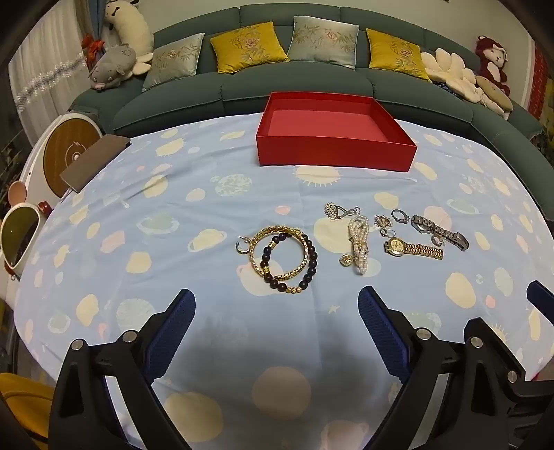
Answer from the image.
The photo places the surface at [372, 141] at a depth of twenty-six centimetres.
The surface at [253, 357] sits fifteen centimetres from the camera.
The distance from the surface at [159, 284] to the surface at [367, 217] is twenty-five centimetres.
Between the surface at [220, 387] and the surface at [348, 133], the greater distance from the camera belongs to the surface at [348, 133].
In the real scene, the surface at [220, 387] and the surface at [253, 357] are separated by four centimetres, point to point.
